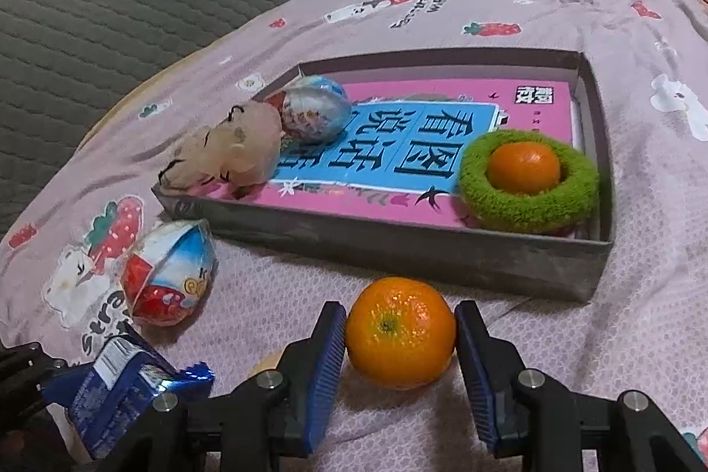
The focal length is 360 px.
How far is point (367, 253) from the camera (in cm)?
17.1
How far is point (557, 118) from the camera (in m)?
0.235
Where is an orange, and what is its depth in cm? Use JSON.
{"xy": [400, 333], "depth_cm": 10.6}
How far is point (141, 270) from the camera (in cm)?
15.0
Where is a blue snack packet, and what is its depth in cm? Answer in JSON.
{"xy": [136, 377], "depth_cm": 9.3}
